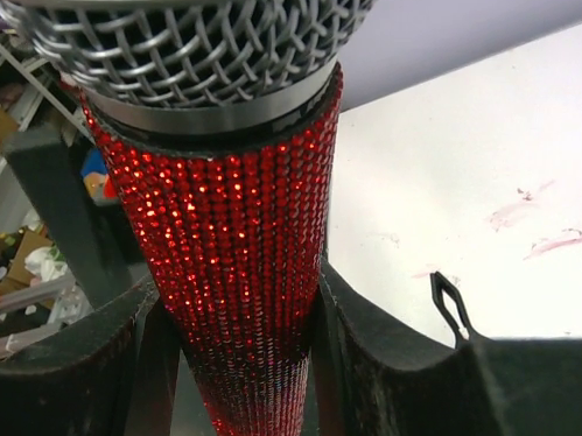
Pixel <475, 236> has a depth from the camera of sixty-one centimetres.
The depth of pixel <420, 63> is eighty-six centimetres.
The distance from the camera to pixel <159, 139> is six centimetres.
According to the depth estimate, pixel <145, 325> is nine centimetres from the camera.
